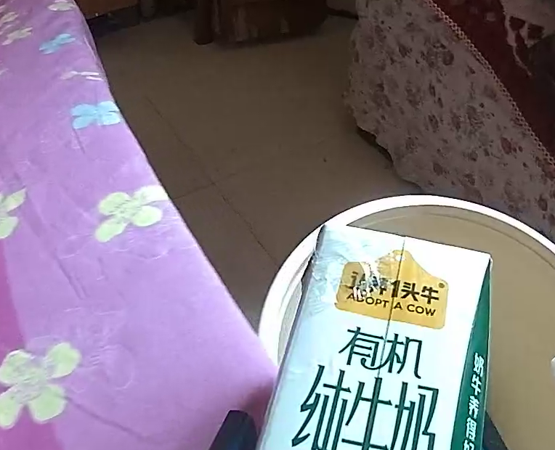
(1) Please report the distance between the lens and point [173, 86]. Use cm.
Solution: 115.7 cm.
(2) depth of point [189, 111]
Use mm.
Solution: 1071 mm.
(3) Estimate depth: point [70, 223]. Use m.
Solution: 0.202 m.
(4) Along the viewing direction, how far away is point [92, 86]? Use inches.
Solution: 11.7 in.
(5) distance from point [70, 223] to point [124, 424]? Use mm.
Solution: 106 mm.
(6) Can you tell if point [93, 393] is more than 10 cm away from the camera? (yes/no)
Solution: Yes.
